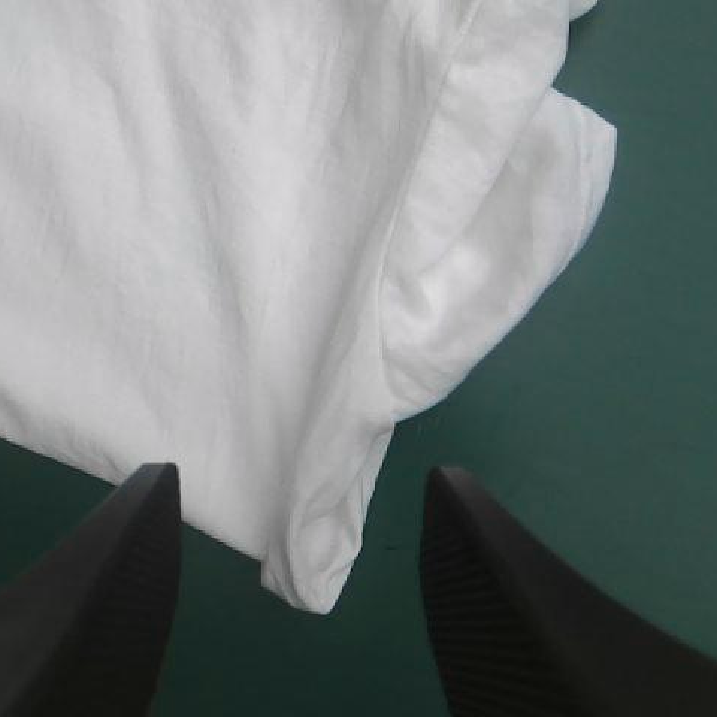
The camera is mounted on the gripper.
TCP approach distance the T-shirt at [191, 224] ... 18.0cm
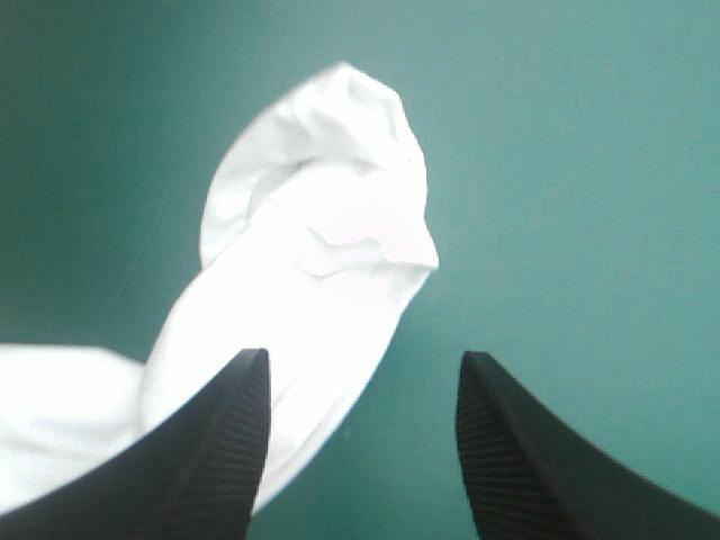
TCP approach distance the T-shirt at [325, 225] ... 10.2cm
